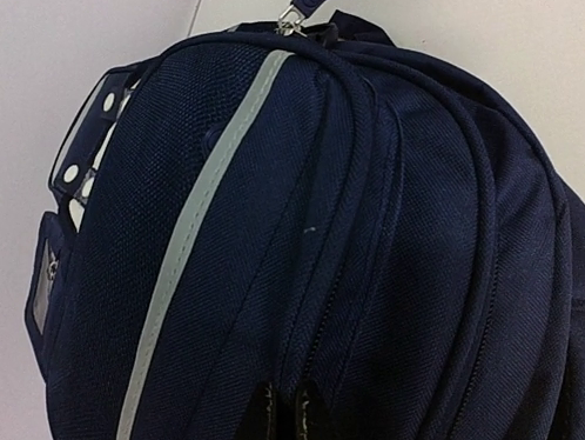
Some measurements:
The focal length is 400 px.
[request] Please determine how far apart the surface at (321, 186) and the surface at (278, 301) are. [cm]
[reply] Approximately 3.2 centimeters
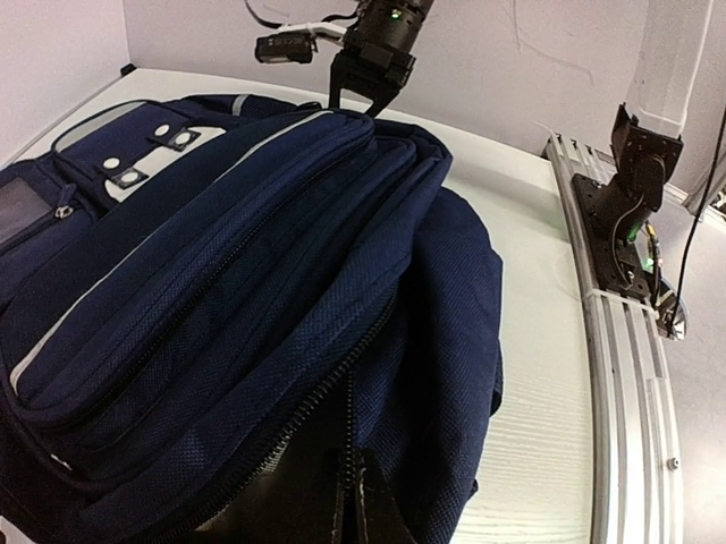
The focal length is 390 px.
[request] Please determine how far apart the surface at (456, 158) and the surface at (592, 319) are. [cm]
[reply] Approximately 25.6 centimeters
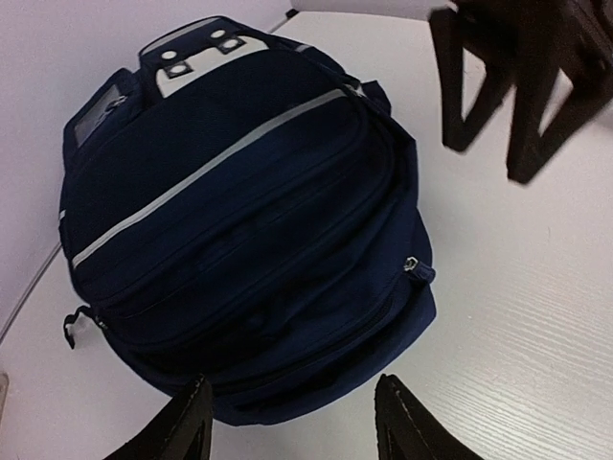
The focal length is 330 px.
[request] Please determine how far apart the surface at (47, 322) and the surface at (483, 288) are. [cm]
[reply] Approximately 52.4 centimeters
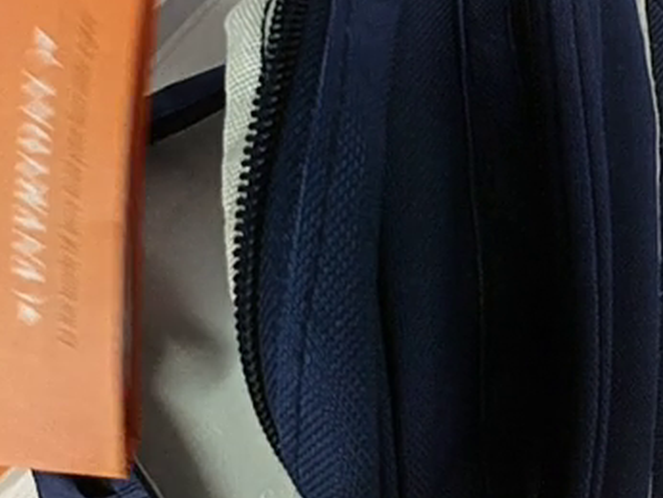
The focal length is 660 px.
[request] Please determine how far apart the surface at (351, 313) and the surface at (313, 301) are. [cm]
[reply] Approximately 0.5 centimeters
